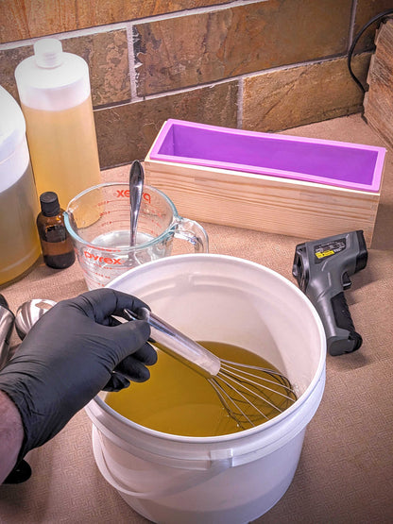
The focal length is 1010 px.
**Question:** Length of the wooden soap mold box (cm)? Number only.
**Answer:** 27.2

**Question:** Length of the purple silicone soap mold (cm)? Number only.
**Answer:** 28.0

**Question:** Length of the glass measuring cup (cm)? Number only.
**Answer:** 14.8

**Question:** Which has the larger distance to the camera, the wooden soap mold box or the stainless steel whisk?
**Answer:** wooden soap mold box

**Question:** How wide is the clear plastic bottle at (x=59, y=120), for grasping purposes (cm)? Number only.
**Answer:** 7.5

